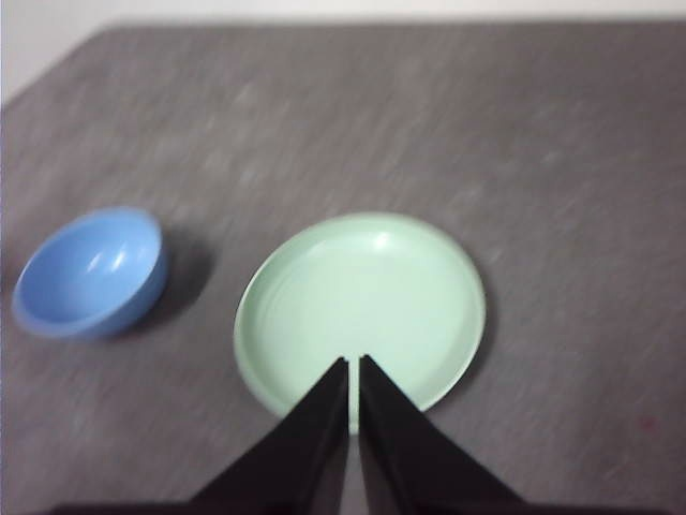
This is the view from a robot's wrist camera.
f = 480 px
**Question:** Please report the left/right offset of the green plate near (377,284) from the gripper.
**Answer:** Estimate: 23 mm right.

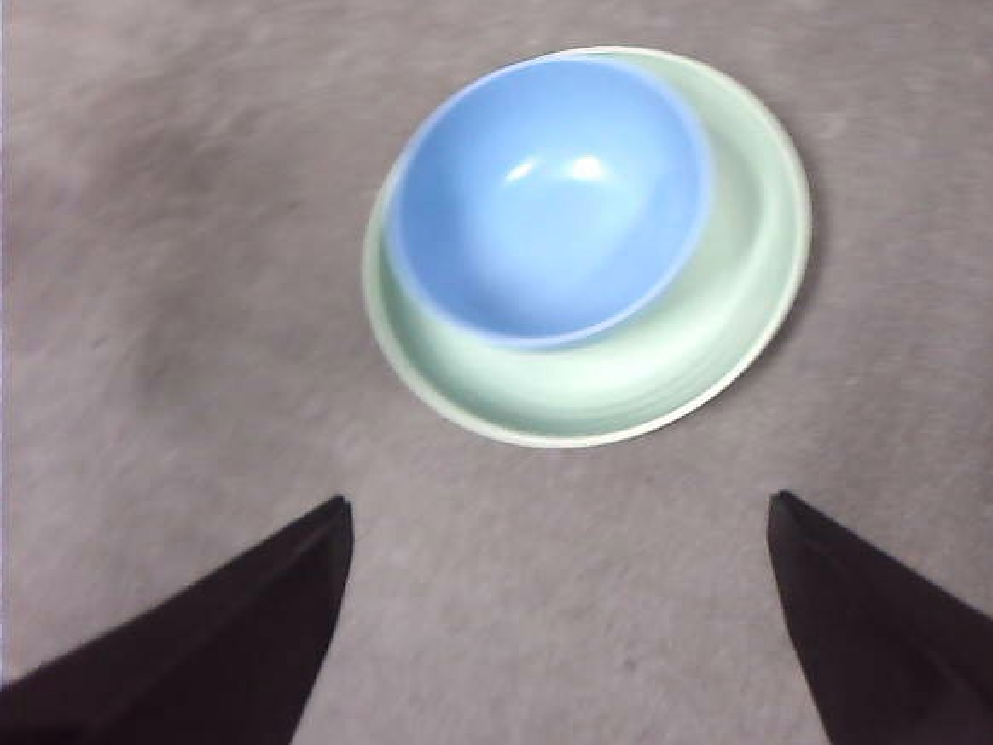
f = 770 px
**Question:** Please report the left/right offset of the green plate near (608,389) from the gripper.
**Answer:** Estimate: 21 mm right.

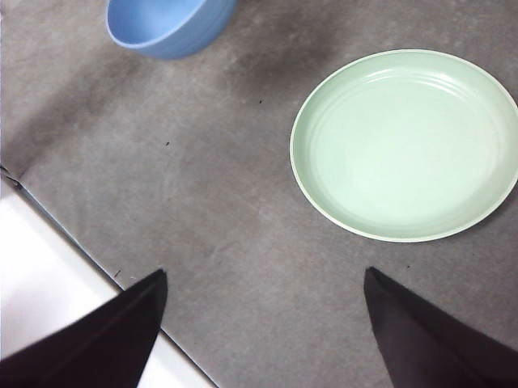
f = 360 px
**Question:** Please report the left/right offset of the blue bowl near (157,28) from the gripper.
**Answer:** Estimate: 109 mm left.

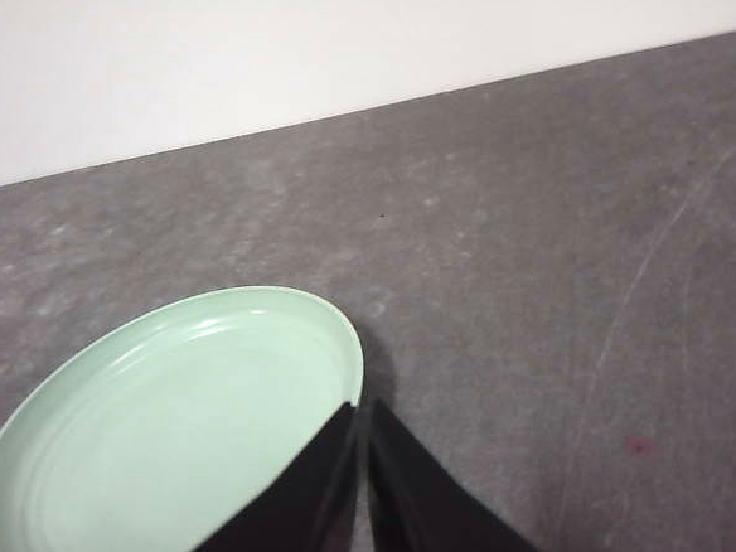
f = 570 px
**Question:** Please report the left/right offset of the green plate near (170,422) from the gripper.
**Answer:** Estimate: 105 mm left.

